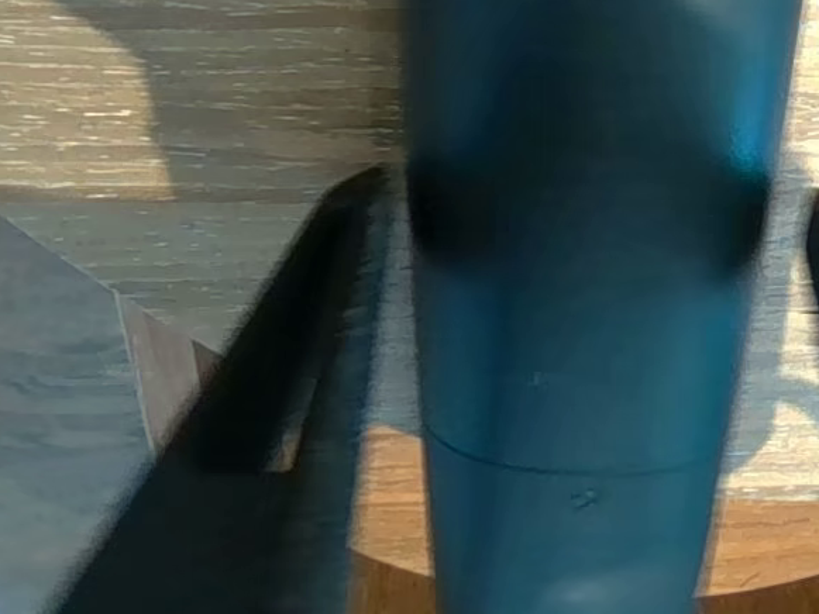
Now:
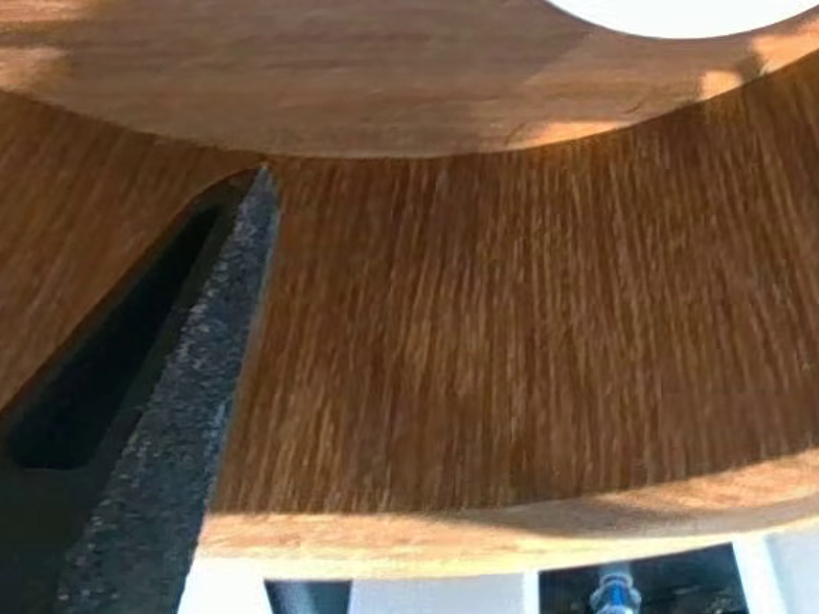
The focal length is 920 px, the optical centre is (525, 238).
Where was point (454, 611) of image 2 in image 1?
out of view
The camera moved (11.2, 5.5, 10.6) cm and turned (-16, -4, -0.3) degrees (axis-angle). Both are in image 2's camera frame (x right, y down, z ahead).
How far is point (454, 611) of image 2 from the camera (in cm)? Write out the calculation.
In image 1: out of view, so can't triangulate
Depth by eye ≈ 22.7 cm
